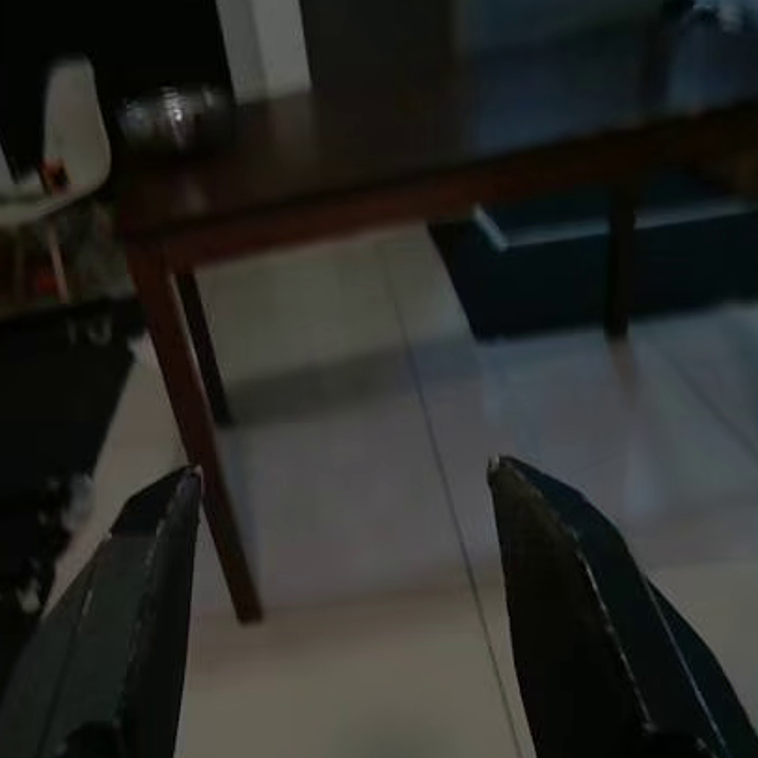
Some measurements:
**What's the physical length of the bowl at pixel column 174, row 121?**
~5.9 in.

